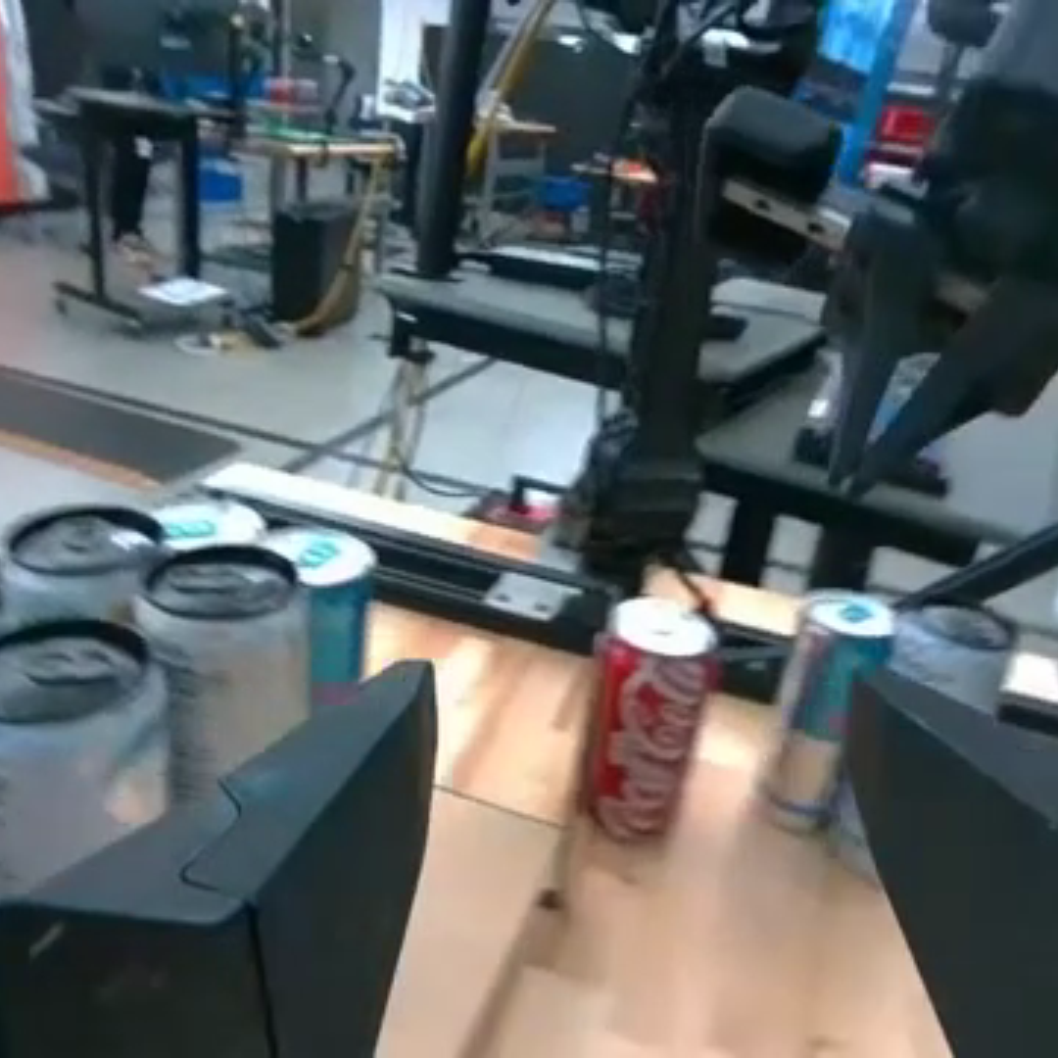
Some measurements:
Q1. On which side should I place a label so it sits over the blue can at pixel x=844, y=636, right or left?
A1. right

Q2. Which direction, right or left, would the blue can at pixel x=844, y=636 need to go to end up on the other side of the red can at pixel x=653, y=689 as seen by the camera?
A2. left

